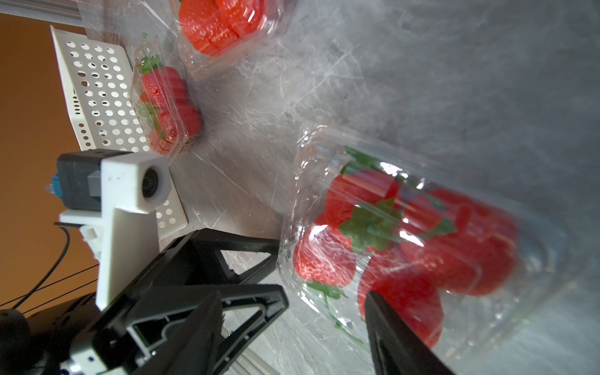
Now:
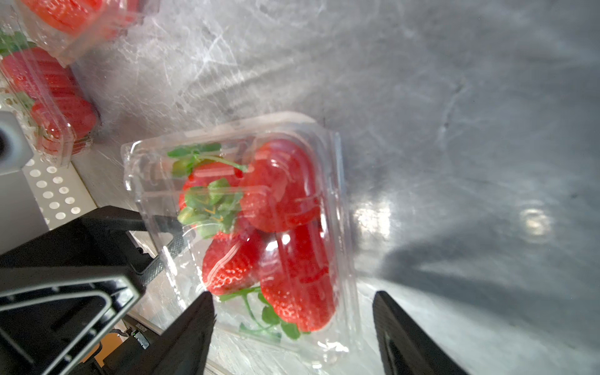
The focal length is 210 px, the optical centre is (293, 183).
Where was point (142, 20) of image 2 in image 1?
[268, 41]
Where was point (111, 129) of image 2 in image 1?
[212, 134]
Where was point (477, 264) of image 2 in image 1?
out of view
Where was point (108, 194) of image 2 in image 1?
[194, 191]
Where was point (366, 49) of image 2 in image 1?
[536, 60]
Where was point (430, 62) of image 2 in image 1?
out of view
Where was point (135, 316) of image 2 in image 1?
hidden
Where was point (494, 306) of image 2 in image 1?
out of view
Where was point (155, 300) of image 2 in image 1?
hidden
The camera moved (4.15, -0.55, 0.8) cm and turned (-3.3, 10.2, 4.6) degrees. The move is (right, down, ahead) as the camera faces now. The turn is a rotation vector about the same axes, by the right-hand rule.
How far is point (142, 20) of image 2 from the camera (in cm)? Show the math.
Same point in image 1: (268, 41)
Lens distortion: small, but non-square pixels can throw off triangulation
Depth ~ 13.1 cm
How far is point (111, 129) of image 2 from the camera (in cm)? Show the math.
Same point in image 1: (212, 134)
Lens distortion: small
Without the rotation = (212, 134) rotated by (3.3, -10.2, -4.6) degrees = (159, 125)
Disparity in x = 159 - 111 = 48 px
Pixels from centre = 159 - 293 = -134 px
Depth = (focal length * move right - pixels from centre * move ahead) / disparity = (210 * 4.15 - (-134) * 0.8) / 48 = (871.5 - (-107.2)) / 48 = 978.7 / 48 = 20.4 cm
